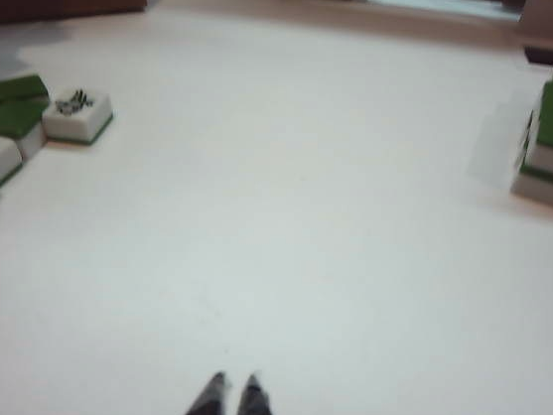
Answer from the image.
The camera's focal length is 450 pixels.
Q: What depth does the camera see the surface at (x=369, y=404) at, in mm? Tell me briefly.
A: From where the picture was taken, the surface at (x=369, y=404) is about 192mm away.
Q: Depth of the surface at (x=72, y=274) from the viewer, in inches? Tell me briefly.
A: Along the camera's viewing axis, the surface at (x=72, y=274) is 9in out.
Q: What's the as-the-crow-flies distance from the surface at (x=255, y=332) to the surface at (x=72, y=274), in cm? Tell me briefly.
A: The estimated distance from the surface at (x=72, y=274) to the surface at (x=255, y=332) is 10cm.
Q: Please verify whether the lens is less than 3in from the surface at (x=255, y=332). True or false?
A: false
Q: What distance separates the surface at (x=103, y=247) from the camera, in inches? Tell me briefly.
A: The distance from the camera to the surface at (x=103, y=247) is 10in.
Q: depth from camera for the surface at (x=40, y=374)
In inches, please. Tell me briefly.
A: In this image, the depth of the surface at (x=40, y=374) is roughly 8in.
